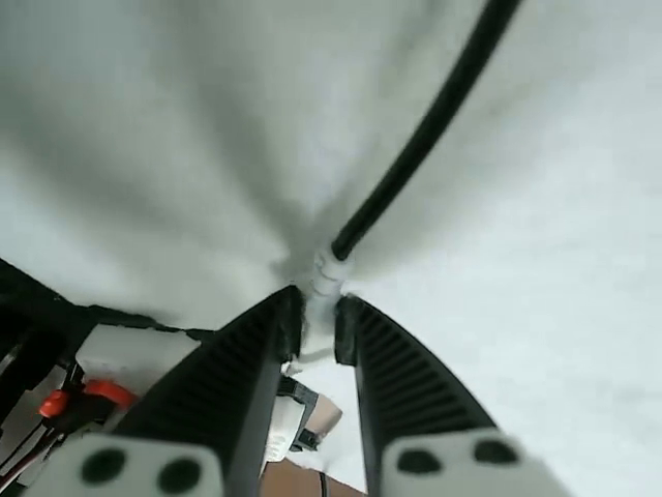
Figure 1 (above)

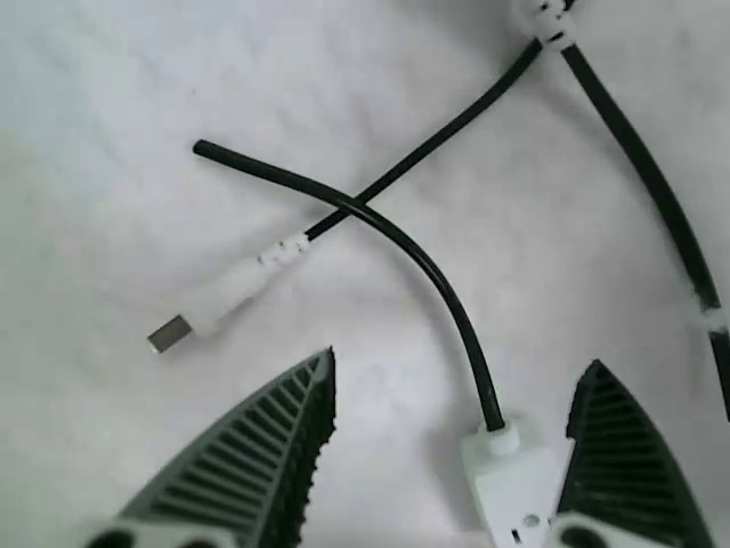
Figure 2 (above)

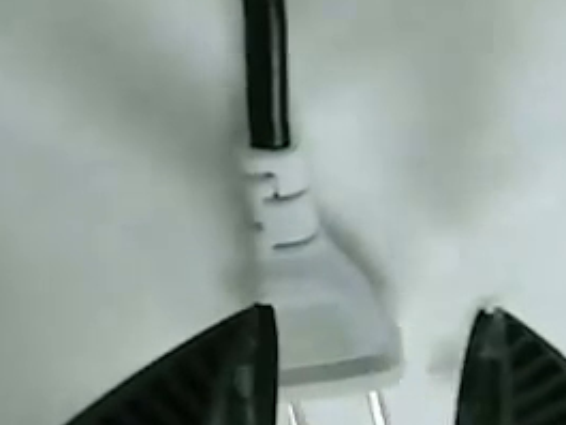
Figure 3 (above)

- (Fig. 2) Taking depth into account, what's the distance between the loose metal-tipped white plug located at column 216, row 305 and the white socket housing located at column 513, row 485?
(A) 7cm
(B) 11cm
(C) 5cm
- B
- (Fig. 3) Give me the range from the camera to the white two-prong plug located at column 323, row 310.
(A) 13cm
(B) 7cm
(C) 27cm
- A
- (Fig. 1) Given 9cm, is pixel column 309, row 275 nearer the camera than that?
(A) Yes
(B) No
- B
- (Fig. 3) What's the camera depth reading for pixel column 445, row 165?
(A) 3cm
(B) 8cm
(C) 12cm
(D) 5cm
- C
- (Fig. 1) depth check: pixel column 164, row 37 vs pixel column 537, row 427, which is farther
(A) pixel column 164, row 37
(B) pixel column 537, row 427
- B
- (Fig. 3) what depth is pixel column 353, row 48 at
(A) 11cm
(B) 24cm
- A
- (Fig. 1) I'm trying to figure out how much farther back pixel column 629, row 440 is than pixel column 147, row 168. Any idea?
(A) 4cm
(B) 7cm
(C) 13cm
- A
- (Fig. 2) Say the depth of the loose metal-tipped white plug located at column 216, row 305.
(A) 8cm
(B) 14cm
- B
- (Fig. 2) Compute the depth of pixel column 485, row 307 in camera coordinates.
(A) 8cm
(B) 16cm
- B
